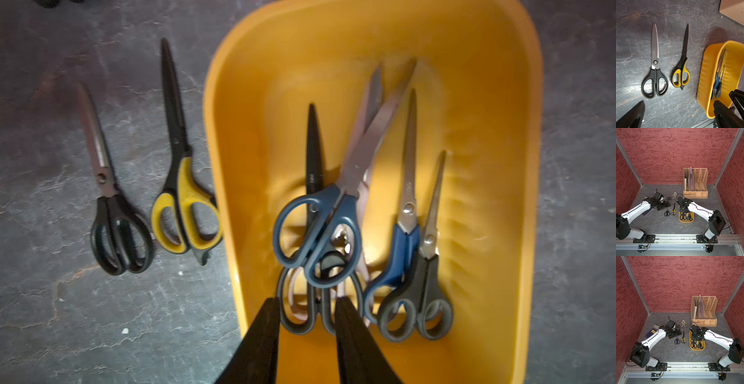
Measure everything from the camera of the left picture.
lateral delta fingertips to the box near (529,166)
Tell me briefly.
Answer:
Looks like 107 mm to the right.
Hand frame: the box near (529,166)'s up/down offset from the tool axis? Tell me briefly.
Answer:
Target offset 51 mm up.
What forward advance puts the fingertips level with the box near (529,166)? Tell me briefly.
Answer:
I'd say 35 mm.
